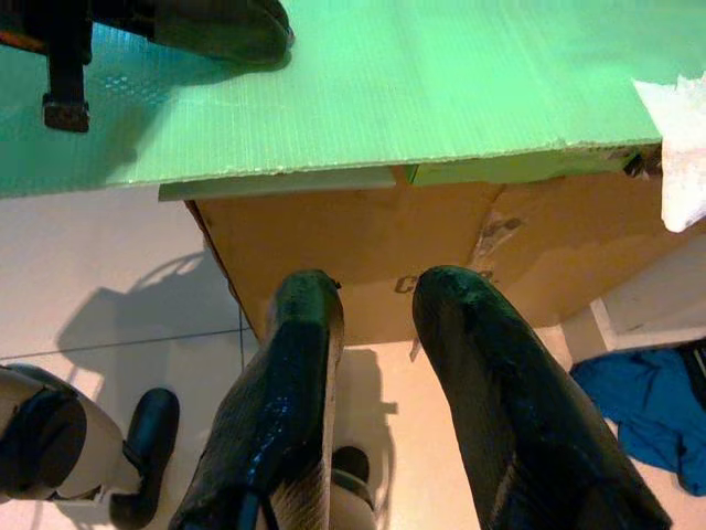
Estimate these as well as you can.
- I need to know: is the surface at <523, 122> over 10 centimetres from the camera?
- Yes.
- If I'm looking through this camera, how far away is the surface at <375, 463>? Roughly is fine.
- The depth is 65 centimetres.
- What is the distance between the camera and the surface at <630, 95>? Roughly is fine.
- That's 20 centimetres.
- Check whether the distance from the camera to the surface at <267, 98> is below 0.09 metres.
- No.
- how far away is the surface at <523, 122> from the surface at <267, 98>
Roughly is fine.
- Roughly 11 centimetres.
